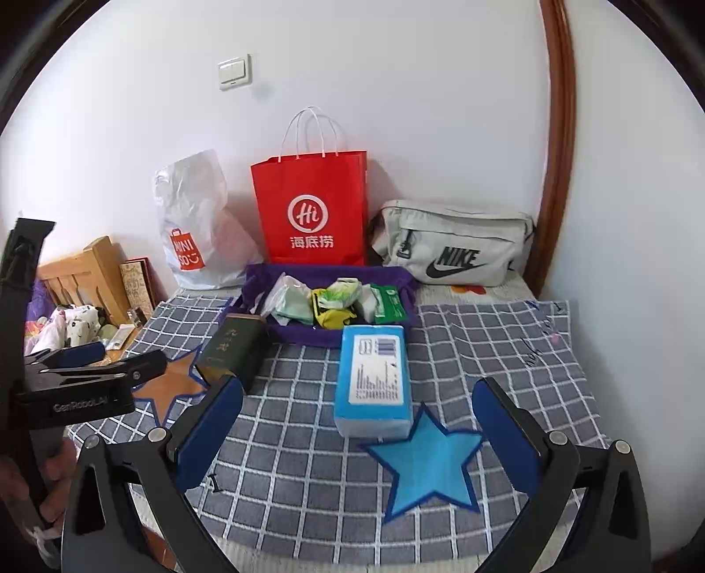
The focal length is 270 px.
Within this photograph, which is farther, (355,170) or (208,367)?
(355,170)

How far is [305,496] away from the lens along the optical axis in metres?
0.25

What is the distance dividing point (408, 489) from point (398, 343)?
200 millimetres

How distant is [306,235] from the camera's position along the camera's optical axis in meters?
0.57

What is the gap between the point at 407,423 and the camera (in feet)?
0.95

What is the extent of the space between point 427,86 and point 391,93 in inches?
3.38

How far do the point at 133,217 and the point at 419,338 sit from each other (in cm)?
96.8

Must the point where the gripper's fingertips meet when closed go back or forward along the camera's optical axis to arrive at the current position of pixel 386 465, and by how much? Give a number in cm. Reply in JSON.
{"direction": "forward", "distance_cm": 15.4}

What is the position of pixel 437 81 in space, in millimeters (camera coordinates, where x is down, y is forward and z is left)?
(-497, 452, -180)

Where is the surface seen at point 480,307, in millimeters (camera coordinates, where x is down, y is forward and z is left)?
(16, 522, -253)

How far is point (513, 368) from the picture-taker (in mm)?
386

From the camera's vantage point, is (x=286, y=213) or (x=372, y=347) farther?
(x=286, y=213)

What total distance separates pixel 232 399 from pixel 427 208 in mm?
526

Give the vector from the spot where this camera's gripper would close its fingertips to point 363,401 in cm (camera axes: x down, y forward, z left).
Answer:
(8.3, 17.4, -0.5)

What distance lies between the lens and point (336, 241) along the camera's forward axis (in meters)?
0.57

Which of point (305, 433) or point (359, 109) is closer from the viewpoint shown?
point (305, 433)

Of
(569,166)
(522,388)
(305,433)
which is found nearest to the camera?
(305,433)

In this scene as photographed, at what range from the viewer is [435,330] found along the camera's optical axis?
47.1cm

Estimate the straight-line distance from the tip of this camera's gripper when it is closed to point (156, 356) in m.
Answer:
0.14

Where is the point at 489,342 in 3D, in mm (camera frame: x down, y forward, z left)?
(77, 446, -236)

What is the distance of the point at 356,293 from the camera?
1.593 ft

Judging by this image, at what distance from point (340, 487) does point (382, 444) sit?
7.8 cm

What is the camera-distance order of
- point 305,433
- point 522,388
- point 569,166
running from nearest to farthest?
point 305,433, point 522,388, point 569,166

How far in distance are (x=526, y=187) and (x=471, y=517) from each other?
0.73m

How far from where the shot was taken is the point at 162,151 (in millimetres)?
544

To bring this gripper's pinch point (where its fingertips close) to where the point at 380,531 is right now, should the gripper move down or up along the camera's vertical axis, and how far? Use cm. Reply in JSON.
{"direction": "down", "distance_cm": 21.5}

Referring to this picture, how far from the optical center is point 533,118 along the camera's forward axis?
465 millimetres
